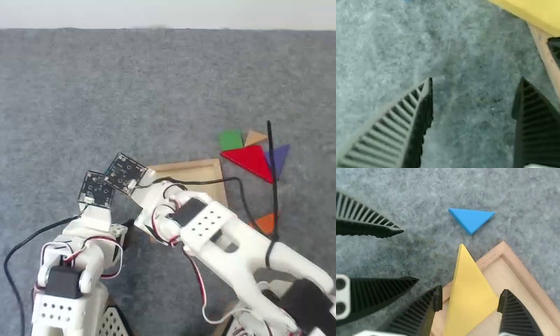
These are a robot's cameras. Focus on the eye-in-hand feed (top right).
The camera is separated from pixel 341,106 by 15.3 cm.
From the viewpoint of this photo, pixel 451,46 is 15.2 cm away.
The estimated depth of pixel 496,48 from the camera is 14.9 cm.
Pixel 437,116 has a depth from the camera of 14.9 cm.
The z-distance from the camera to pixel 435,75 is 15.1 cm.
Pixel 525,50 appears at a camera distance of 14.8 cm.
